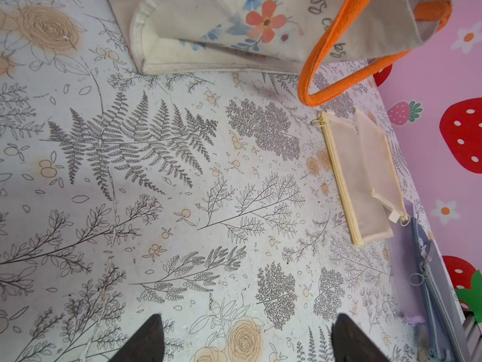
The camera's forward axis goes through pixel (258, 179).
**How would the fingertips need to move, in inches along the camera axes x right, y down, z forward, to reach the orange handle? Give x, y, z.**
(7.5, -9.0, 6.1)

